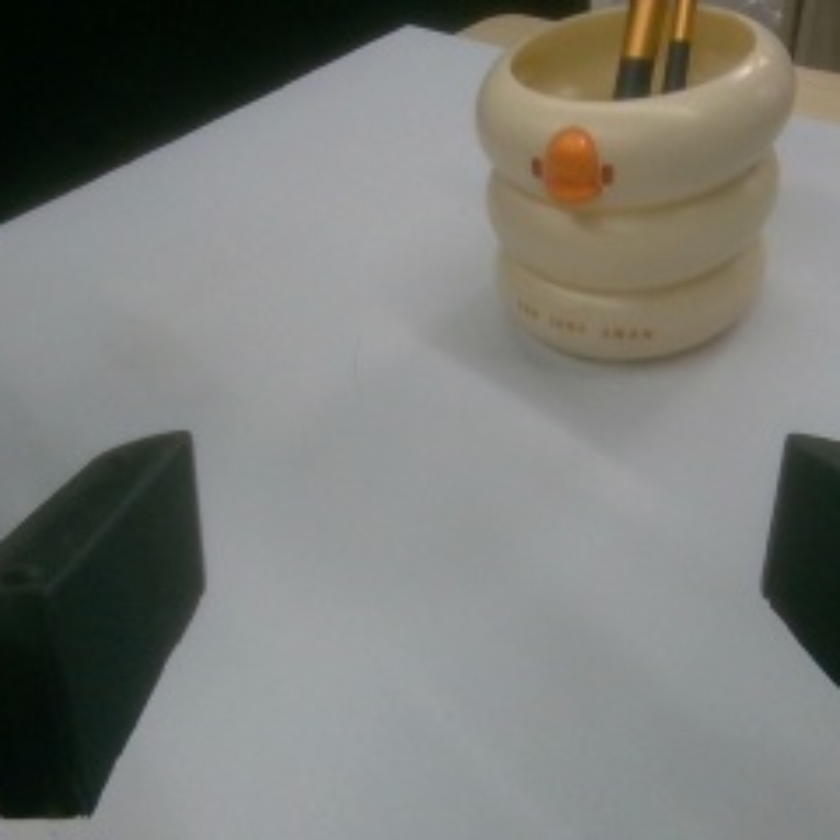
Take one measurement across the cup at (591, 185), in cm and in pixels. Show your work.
Physical size ≈ 9.7 cm
Opposite edges: (486, 189), (777, 180)
Size in pixels = √((777 - 486)² + (189 - 180)²) = 291 px
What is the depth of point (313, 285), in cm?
36.3
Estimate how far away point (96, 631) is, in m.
0.070
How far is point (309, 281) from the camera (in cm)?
36.5
